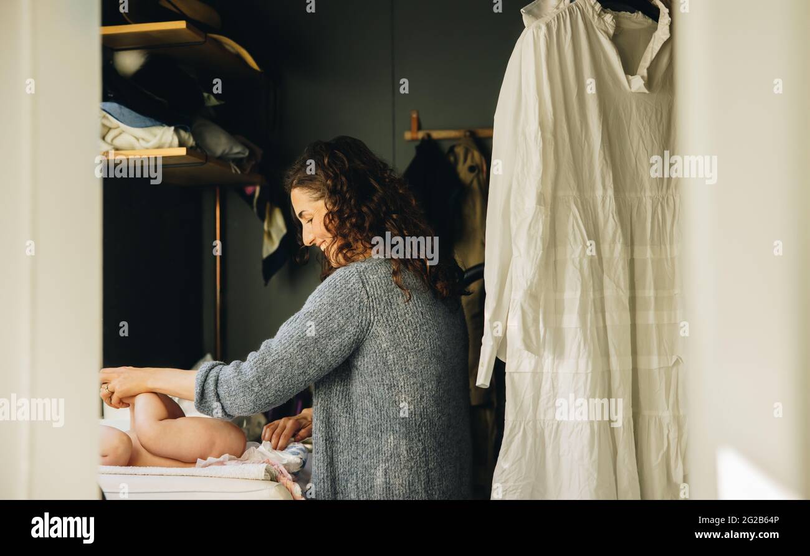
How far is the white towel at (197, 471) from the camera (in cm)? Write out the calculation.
Edge pixels: (98, 471), (273, 473)
Actual size ≈ 37.2 cm
Size in the image = sqrt((273 - 98)^2 + (473 - 471)^2) = 175 px
Focal length ≈ 610 px
Depth = focal length * actual size / size in the image = 610 * 37.2 / 175 = 129.7 cm
